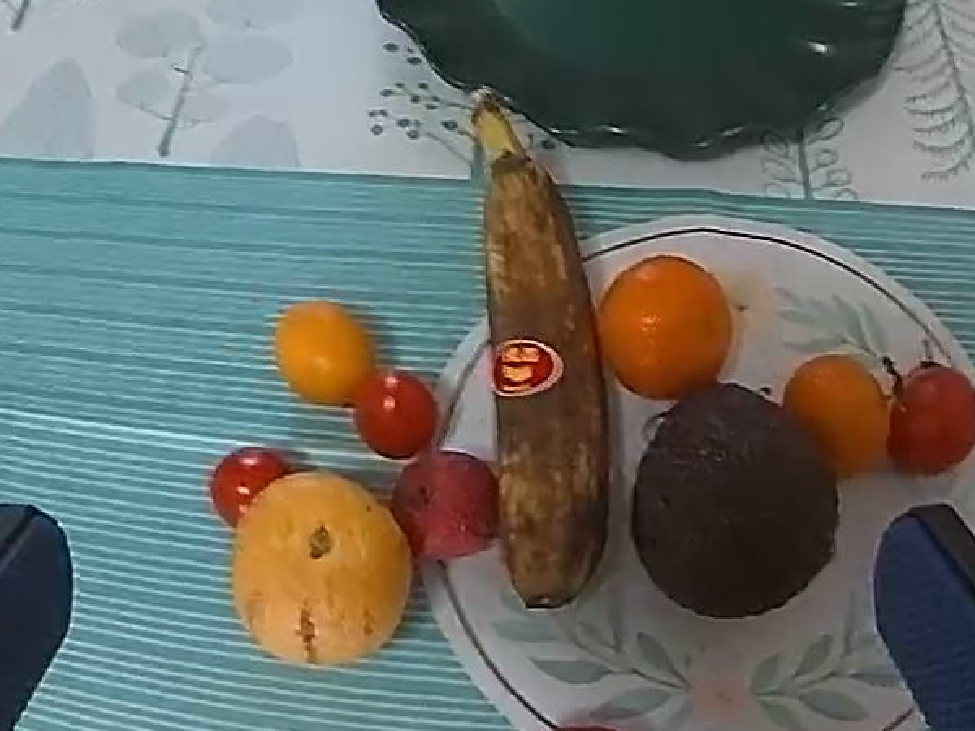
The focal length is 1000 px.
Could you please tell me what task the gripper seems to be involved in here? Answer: Picking up or sorting fruit
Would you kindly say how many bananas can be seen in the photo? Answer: There is one banana in the photo.
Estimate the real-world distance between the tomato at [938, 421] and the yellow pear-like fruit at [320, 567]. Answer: 8 inches
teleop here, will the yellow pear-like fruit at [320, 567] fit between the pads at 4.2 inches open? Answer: yes
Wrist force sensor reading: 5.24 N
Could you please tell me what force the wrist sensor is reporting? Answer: The wrist force sensor is reporting 5.24 N.
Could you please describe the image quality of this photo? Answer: Slightly soft, with rather dim lighting
